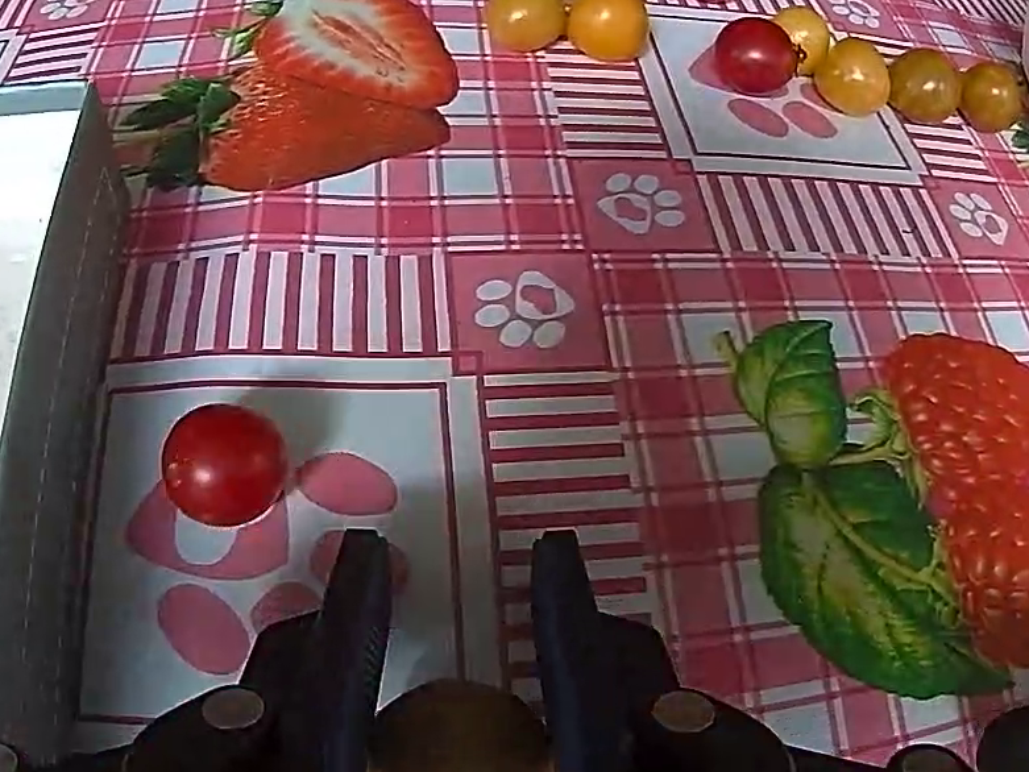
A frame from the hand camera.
<question>Would pulling the round red cherry tomato at (225, 463) to the left bring it closer to the centre of the photo?
A. yes B. no</question>
<answer>B.</answer>
<question>If each half of the frame held a separate inventory, which half's inventory, right or left, would be missing the white square tray at (52, 397)?
A. left B. right</question>
<answer>B.</answer>
